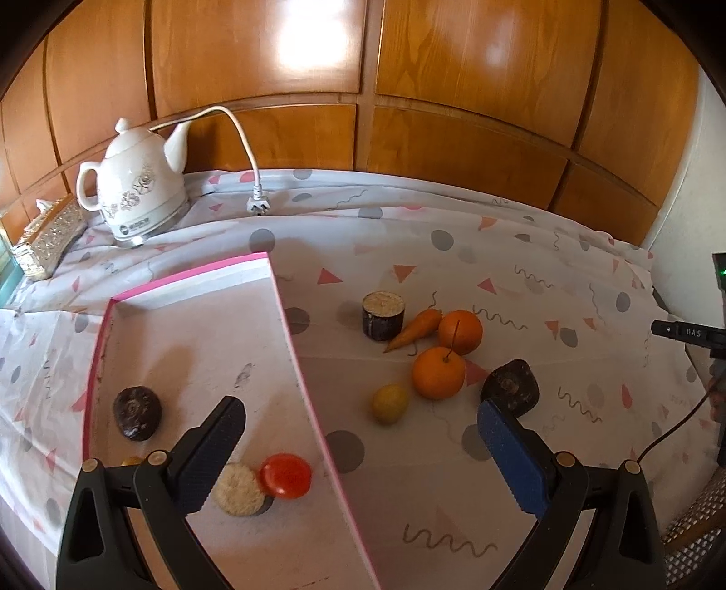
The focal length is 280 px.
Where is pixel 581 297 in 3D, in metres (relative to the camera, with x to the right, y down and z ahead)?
(0.322, -0.027, 0.312)

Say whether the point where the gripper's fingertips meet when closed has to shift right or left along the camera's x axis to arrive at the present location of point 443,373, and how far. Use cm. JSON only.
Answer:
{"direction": "right", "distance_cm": 5.9}

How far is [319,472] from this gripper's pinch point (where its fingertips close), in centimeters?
7.7

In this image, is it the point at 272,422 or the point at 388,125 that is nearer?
the point at 272,422

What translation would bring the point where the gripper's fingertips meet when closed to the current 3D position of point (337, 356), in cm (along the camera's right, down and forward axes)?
(-1.8, -0.2, 9.5)

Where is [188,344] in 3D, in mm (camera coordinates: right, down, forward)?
(-152, 25, 213)

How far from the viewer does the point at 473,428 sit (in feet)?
0.630

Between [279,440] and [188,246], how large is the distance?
245mm

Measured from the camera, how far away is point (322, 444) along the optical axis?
0.146m

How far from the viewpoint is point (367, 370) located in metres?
0.220

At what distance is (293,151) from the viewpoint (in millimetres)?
392

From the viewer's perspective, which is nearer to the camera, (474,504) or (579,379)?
(474,504)

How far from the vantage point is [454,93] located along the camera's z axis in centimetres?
30.5

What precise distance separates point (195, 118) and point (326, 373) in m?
0.472

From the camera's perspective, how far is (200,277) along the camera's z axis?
0.240 meters

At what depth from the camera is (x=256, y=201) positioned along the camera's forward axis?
0.335 m

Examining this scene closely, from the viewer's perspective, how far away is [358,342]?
0.236m

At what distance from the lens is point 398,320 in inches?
9.00

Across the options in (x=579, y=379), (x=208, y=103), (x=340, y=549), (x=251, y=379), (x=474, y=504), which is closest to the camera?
(x=340, y=549)

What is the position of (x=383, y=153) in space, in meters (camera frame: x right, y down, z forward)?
(0.037, -0.265, 0.397)

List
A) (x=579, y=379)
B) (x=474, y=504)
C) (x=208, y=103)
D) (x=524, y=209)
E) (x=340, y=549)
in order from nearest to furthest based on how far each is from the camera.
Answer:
1. (x=340, y=549)
2. (x=474, y=504)
3. (x=579, y=379)
4. (x=208, y=103)
5. (x=524, y=209)

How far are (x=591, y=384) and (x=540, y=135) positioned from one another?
1.342 feet

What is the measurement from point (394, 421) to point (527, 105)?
498 millimetres

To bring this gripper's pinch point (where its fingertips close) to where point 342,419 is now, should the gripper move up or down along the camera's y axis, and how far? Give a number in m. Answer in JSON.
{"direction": "down", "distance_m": 0.039}

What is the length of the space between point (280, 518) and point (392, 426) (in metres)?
0.103

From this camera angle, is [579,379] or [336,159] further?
[336,159]

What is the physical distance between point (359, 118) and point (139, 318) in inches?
16.04
